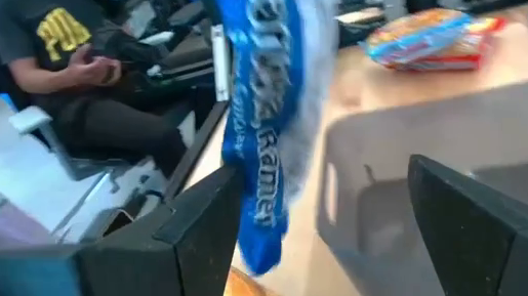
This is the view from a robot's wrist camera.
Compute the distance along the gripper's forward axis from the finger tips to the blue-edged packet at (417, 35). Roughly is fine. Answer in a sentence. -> Looking down the gripper's axis, the fingertips are behind the blue-edged packet at (417, 35) by 34 centimeters.
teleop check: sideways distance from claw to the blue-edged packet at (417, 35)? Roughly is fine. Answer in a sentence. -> The left-right offset of the blue-edged packet at (417, 35) with respect to the end effector is 15 centimeters right.
